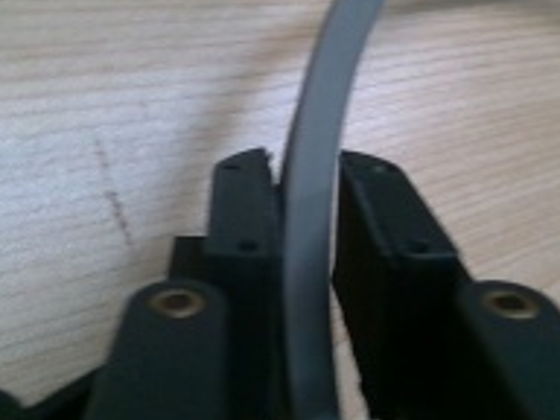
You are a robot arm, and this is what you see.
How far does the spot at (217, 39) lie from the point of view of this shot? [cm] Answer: 13.4
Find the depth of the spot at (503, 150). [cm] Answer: 16.3
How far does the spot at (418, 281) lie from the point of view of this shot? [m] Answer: 0.076
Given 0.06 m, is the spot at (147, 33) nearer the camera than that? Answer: No
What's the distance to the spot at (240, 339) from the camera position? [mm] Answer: 77
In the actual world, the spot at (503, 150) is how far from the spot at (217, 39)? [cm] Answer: 7.9
